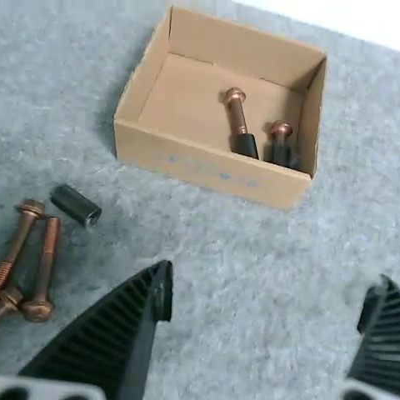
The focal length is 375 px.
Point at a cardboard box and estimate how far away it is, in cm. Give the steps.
Location: (200, 162)
Edge pixels: (129, 78), (318, 135)
Apparent size = sqrt((318 - 129)^2 + (135 - 78)^2) = 197 px
True size ≈ 15.8 cm
Distance = focal length * true size / apparent size = 375 * 15.8 / 197 = 30.1 cm
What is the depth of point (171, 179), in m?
0.318
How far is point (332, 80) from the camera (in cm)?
40.8
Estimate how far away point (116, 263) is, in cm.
27.6
